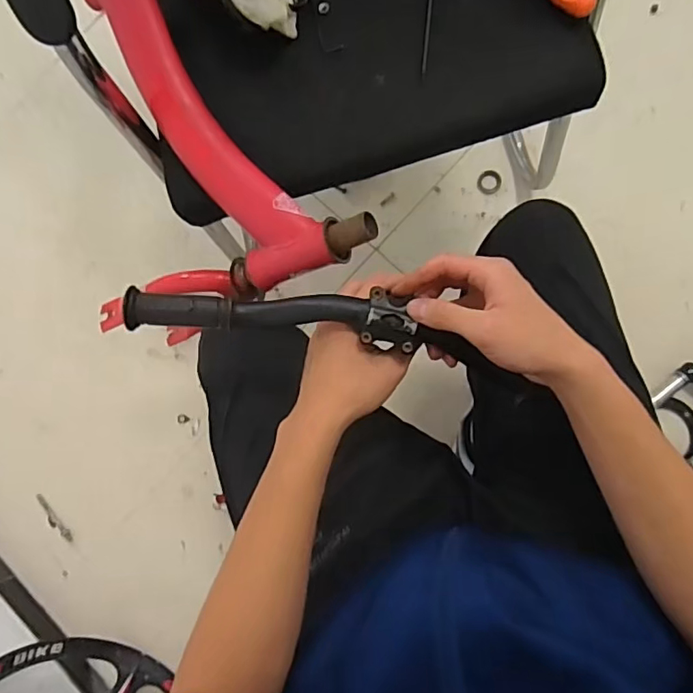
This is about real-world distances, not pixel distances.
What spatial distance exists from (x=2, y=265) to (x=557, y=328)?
1161mm

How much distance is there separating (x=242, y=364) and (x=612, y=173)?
2.677 ft

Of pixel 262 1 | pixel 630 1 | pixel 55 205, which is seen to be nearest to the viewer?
pixel 262 1

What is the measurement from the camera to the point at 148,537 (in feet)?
3.34

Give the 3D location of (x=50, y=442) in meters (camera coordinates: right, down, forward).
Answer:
(-0.578, 0.188, 1.063)

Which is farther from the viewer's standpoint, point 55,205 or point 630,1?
point 55,205

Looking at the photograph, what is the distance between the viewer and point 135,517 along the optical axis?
1029 millimetres

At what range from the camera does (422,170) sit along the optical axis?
3.294 ft

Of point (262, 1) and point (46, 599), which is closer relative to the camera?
point (262, 1)

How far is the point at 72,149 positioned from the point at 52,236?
18.2 centimetres

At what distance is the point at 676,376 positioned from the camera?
891 mm

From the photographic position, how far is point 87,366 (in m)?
1.07

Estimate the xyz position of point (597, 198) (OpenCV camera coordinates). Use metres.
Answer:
(0.474, -0.280, 0.994)

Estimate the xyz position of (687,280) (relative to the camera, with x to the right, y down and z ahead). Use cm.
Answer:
(60.7, -11.7, 93.2)

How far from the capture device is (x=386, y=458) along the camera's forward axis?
53.6 centimetres

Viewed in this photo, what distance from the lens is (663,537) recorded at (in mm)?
346

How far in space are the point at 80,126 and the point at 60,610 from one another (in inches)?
36.74

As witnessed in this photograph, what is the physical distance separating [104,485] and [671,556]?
3.218 feet

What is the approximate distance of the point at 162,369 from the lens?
3.486 ft

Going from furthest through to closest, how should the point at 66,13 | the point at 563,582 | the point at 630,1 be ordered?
the point at 630,1 → the point at 66,13 → the point at 563,582

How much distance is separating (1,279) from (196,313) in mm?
937

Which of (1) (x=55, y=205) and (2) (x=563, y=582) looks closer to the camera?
(2) (x=563, y=582)

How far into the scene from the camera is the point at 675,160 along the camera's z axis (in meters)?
0.95
